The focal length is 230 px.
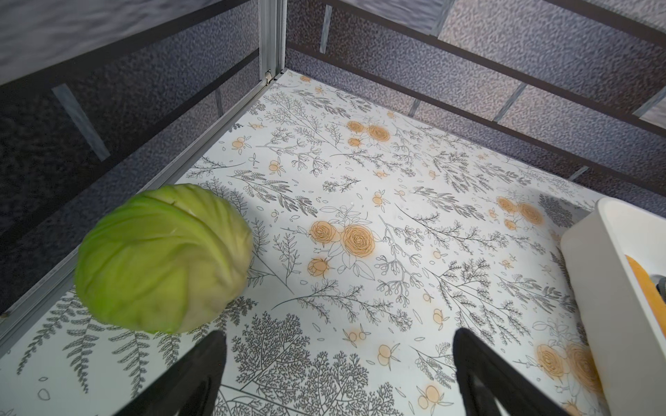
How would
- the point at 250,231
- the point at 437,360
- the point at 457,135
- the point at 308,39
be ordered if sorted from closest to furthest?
1. the point at 250,231
2. the point at 437,360
3. the point at 308,39
4. the point at 457,135

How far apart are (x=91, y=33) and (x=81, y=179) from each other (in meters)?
0.118

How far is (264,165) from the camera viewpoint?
0.965 feet

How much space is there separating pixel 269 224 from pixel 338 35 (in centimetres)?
35.3

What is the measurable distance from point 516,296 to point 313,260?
23.5 cm

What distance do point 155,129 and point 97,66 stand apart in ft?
0.272

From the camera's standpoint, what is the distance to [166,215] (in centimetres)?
14.3

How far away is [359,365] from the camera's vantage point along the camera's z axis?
194 mm

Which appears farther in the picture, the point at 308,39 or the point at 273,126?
the point at 308,39

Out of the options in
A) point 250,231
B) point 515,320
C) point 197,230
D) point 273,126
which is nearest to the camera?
point 197,230

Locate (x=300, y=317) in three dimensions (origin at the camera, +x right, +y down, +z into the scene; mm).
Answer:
(-31, 91, 204)

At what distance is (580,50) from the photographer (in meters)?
0.352

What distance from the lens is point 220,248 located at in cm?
15.1

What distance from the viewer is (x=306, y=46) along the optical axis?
0.439 meters

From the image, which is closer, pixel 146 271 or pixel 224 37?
pixel 146 271

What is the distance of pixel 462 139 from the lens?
438mm

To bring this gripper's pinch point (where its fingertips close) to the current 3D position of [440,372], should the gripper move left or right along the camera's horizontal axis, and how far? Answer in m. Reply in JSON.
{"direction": "right", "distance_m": 0.091}

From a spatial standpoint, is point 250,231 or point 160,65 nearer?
point 250,231

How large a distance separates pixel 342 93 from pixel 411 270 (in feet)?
1.078

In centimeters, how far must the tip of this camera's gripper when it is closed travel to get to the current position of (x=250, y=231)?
11.2

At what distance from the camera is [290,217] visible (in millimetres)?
260

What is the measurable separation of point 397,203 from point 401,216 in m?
0.019

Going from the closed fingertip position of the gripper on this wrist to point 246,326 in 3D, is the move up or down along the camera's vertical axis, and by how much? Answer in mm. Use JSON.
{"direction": "down", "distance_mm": 41}

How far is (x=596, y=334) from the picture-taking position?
238 millimetres

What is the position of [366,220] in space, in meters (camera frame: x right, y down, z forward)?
(0.036, 0.016, 0.280)

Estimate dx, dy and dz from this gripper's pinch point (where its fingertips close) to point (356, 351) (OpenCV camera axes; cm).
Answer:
(1.7, 6.5, 10.4)

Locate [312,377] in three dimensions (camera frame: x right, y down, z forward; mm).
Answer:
(-19, 125, 182)
